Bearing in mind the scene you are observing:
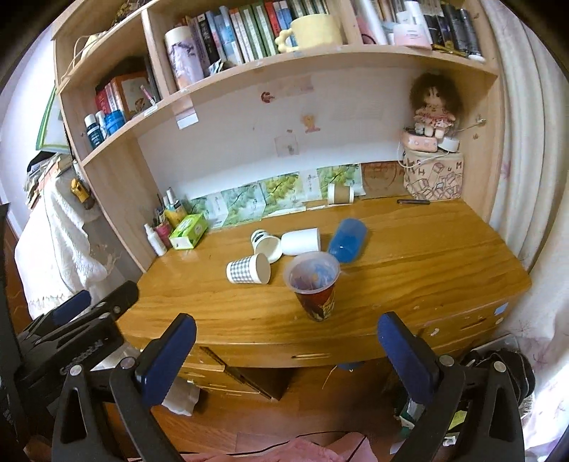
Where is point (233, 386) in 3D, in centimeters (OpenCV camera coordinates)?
(-19.9, 49.9, 67.3)

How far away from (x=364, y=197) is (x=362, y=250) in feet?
0.876

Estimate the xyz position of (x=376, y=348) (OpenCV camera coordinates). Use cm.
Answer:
(17.8, 19.7, 38.6)

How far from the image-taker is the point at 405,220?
0.547m

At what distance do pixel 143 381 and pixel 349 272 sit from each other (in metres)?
0.442

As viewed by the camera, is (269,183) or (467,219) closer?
(467,219)

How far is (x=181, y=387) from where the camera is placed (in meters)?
0.809

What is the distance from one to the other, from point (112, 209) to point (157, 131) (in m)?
0.326

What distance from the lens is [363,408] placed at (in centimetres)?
75.0

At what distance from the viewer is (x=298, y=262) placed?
0.367 meters

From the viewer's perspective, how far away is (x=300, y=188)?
75.4 cm

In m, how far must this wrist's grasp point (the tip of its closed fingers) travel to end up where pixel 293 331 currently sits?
0.278

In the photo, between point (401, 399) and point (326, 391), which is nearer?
point (401, 399)

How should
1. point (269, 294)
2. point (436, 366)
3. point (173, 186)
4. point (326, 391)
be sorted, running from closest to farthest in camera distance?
1. point (436, 366)
2. point (269, 294)
3. point (173, 186)
4. point (326, 391)

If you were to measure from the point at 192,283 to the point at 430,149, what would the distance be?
31.28 inches

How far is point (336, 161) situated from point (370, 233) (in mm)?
292

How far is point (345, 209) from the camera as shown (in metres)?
0.655

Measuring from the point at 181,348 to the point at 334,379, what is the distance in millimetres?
1025

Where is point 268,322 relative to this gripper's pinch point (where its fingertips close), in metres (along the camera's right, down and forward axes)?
(-0.039, 0.103, 0.282)

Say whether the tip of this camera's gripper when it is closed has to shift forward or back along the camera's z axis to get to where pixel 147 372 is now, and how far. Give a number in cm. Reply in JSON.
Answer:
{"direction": "back", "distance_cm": 6.7}

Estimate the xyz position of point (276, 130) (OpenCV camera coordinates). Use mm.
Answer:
(-38, -380, 624)

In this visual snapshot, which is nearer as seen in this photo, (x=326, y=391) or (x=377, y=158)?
(x=377, y=158)

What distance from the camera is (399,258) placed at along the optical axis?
450 mm

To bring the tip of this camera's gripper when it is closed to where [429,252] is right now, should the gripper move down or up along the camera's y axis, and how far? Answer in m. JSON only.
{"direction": "up", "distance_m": 0.032}

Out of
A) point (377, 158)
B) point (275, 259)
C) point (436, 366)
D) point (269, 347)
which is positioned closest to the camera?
point (436, 366)

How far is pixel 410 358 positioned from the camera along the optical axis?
2.86 inches

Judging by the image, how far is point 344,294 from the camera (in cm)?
42.0
